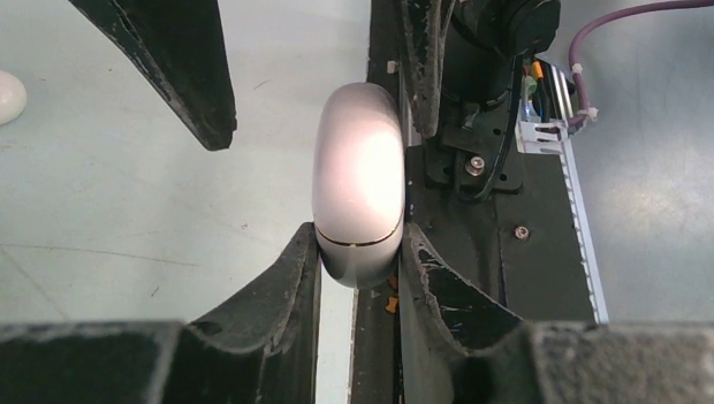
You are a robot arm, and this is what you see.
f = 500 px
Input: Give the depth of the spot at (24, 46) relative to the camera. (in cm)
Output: 36.2 centimetres
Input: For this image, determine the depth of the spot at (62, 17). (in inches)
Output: 14.9 inches
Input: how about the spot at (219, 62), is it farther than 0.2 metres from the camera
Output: no
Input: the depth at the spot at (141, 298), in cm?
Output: 28.6 centimetres
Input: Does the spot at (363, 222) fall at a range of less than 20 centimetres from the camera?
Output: yes
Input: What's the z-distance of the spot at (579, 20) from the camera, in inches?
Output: 18.0 inches
